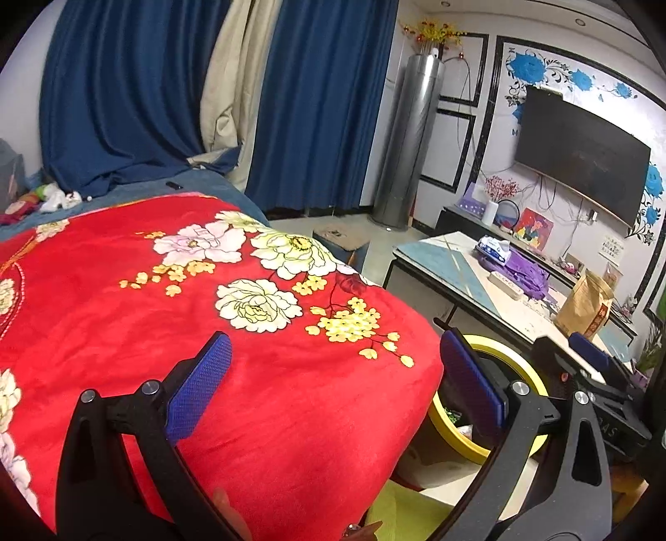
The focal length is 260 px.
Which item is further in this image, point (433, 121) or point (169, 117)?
point (433, 121)

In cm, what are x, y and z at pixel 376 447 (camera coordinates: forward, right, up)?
(18.3, 3.8, -16.1)

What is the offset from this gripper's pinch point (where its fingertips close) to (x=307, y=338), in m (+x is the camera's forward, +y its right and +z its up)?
(0.156, -0.029, -0.050)

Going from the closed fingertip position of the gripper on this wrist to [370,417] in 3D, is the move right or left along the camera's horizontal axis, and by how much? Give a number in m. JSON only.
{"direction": "right", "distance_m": 0.035}

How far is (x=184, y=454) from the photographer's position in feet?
0.429

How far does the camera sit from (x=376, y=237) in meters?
2.216

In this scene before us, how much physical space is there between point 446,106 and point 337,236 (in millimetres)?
1853

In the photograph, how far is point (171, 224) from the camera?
451 millimetres

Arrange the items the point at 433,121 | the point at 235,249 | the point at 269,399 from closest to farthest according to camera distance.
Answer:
the point at 269,399 → the point at 235,249 → the point at 433,121

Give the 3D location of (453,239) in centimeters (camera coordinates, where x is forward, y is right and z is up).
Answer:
(122.3, 62.1, 13.4)

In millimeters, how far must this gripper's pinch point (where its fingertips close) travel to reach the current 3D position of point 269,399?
118

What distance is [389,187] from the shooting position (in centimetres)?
234.6

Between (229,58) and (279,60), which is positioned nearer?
(229,58)

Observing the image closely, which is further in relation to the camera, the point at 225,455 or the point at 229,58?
the point at 229,58

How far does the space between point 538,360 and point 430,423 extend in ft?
0.802

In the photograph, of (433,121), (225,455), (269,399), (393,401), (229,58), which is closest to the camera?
(225,455)

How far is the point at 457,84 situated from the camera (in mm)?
1830

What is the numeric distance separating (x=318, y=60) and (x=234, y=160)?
3.399 feet

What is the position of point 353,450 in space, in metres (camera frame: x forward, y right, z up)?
(0.174, 0.017, -0.156)

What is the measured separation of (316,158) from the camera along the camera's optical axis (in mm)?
1986

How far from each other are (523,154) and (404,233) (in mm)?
1398

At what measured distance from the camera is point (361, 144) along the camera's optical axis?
210.3cm

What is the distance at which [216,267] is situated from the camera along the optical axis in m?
0.364

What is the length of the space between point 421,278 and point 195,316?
778 millimetres

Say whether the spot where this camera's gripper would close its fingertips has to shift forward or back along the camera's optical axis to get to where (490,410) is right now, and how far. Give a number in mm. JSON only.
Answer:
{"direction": "back", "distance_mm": 68}

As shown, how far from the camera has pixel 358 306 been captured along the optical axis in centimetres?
35.3

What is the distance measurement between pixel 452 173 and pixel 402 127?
64.7 centimetres
